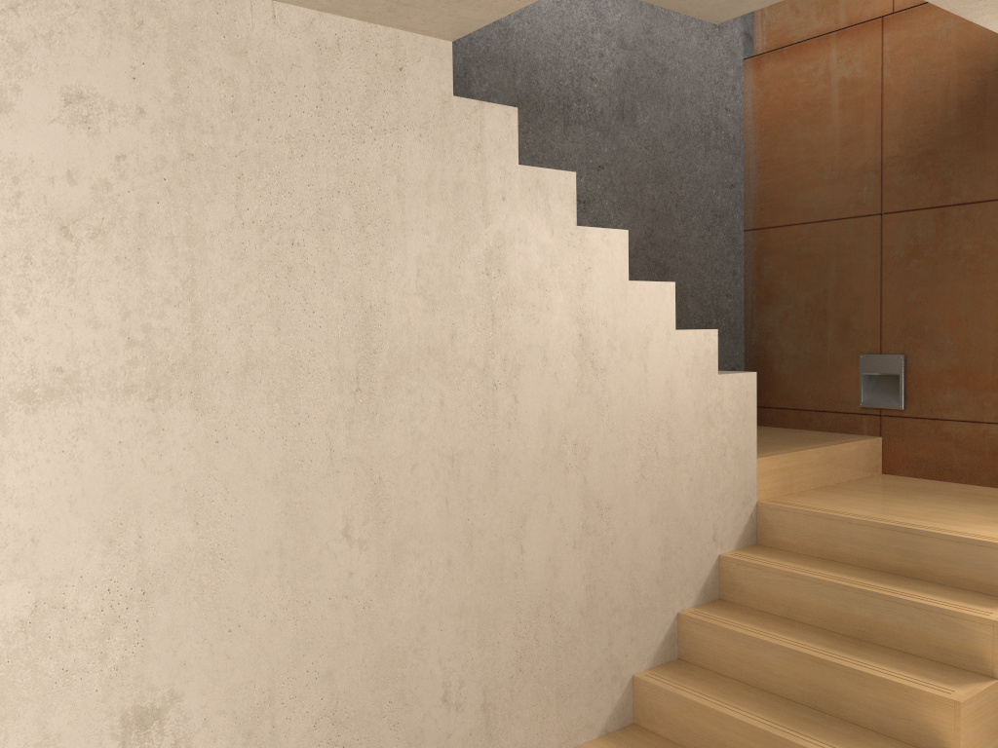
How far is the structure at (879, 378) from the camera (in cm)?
420.2
